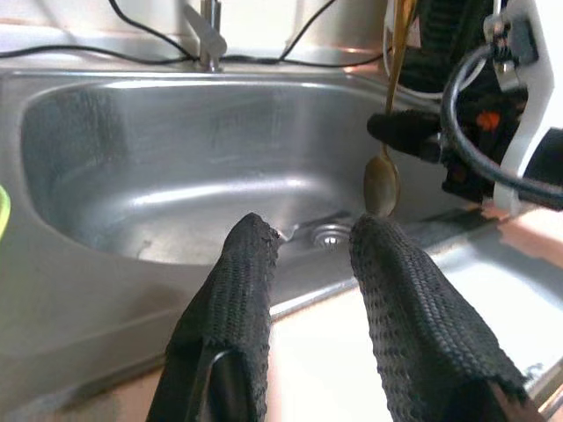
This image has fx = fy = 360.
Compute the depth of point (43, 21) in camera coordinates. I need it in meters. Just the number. 0.430
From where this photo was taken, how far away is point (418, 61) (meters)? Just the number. 0.550
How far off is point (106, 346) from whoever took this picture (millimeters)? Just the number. 118
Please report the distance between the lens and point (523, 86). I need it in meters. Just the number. 0.170
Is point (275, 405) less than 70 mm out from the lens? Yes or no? no
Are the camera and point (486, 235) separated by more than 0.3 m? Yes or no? no
